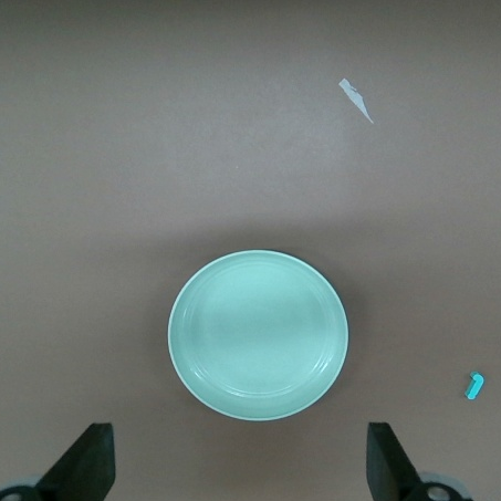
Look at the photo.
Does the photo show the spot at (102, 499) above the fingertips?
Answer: No.
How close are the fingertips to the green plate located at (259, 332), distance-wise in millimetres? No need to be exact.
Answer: ~331 millimeters.
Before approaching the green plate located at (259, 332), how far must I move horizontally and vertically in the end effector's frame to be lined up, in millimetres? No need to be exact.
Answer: 1 millimeter left; 38 millimeters down.
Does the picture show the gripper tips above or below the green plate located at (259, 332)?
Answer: In the picture, the gripper tips are below the green plate located at (259, 332).
